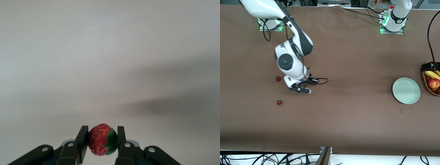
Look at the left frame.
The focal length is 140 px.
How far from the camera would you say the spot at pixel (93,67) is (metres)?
0.283 metres.
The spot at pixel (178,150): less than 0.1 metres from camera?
No.
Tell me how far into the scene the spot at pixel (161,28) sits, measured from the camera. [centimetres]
24.4 centimetres.
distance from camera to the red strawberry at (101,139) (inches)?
6.1 inches.
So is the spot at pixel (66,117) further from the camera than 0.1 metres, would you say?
Yes.
